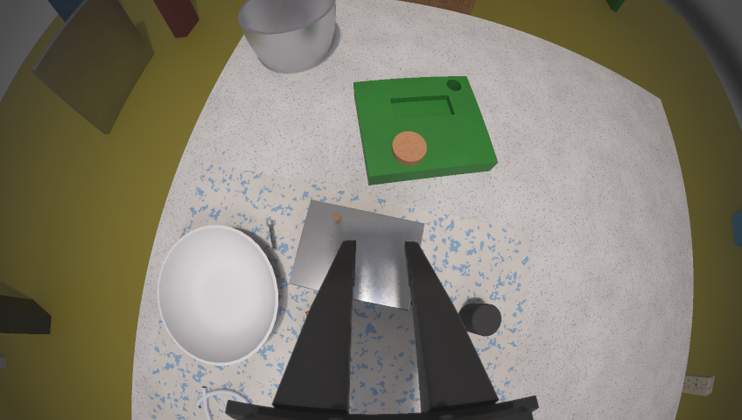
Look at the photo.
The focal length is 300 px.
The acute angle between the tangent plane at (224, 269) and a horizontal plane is 2°.
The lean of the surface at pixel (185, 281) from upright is 48°.
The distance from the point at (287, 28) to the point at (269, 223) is 12.5 inches.
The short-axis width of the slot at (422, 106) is 1.2 inches.
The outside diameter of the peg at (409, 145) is 1.5 inches.
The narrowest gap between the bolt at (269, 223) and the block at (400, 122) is 4.5 inches.
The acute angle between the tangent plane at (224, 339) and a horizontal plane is 39°.
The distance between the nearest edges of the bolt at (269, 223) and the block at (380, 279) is 1.6 inches.
